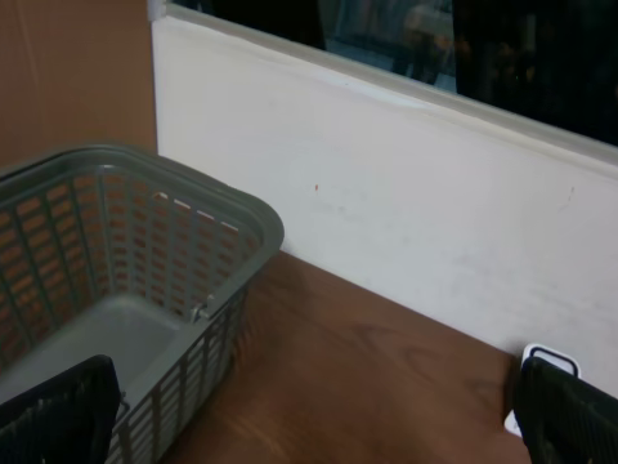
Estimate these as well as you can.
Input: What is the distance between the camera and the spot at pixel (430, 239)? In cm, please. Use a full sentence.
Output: The spot at pixel (430, 239) has a depth from the camera of 68.9 centimeters.
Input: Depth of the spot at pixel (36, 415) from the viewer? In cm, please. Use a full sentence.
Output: The camera sees the spot at pixel (36, 415) at a depth of 7.1 centimeters.
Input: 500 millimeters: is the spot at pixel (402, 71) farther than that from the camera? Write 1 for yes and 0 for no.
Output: 1
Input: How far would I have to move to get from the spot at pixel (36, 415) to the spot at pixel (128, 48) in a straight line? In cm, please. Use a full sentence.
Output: Measured in 3D, the distance from the spot at pixel (36, 415) to the spot at pixel (128, 48) is 73.3 centimeters.
